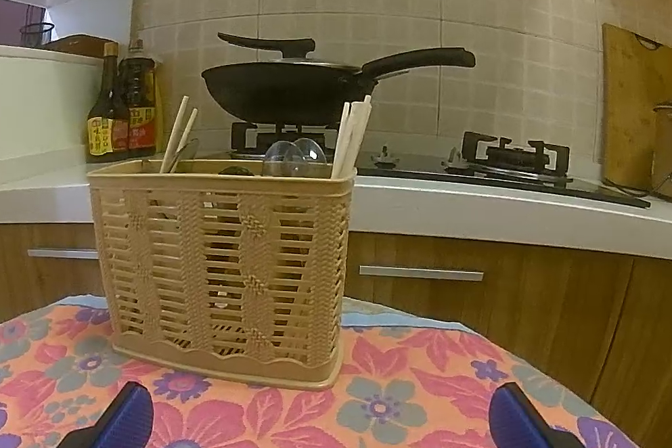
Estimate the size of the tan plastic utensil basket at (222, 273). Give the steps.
Physical size ≈ 16.3 cm
Edges: (208, 374), (222, 160)
Size in pixels = √((222 - 208)² + (374 - 160)²) = 214 px
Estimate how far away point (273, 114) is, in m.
0.661
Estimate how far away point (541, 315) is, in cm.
48.7
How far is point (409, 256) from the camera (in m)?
0.469
